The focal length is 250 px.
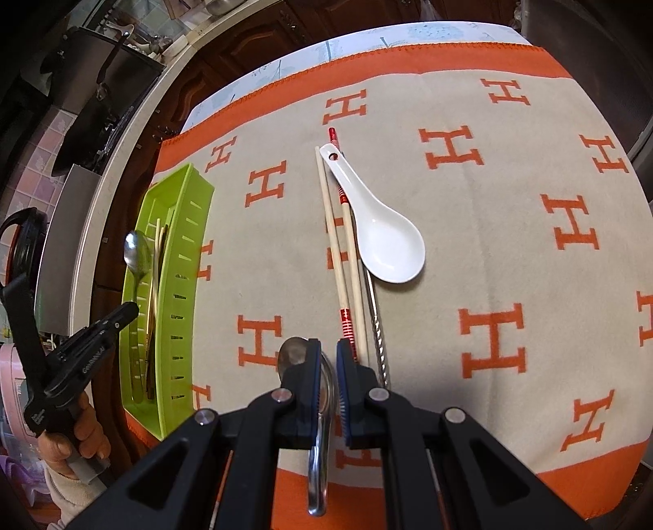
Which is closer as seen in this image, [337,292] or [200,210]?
[337,292]

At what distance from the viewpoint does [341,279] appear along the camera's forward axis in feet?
0.566

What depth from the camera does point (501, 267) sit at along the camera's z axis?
0.134 m

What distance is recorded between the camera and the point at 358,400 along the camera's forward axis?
0.079m

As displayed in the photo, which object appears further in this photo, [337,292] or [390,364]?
[337,292]

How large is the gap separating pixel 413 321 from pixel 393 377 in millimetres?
39

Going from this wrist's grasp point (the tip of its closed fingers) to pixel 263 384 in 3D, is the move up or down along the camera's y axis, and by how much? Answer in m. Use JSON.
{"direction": "down", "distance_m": 0.047}

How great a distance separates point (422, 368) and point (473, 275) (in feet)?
0.223

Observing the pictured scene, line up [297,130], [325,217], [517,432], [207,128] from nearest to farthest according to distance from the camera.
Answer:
1. [517,432]
2. [325,217]
3. [297,130]
4. [207,128]

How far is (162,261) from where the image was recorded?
0.271 meters

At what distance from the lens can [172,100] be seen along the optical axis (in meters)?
0.464

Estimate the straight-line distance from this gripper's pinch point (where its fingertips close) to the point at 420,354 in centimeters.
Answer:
6.1

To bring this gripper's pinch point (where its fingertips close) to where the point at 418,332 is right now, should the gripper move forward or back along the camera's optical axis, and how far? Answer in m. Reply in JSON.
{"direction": "forward", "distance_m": 0.019}

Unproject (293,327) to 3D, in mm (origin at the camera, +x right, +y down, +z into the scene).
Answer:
(-25, 35, 184)

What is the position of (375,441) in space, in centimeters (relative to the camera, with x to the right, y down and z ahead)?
(1.5, 5.2, 6.7)

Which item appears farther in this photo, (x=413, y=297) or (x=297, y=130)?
(x=297, y=130)

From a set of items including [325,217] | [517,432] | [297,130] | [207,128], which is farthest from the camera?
[207,128]

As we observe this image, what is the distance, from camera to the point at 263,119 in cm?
26.1

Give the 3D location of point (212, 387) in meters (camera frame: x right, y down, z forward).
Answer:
(-0.110, 0.103, 0.207)

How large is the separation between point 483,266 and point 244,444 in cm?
15.9

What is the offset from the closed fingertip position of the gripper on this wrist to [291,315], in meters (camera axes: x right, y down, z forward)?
(-0.029, -0.010, 0.058)

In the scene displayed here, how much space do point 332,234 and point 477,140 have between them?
146 mm

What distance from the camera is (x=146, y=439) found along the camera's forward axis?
0.790 feet

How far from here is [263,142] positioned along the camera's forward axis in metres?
0.248

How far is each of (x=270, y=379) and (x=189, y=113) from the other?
2.508 ft

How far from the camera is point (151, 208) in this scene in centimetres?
27.9

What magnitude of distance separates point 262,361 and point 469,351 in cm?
15.3
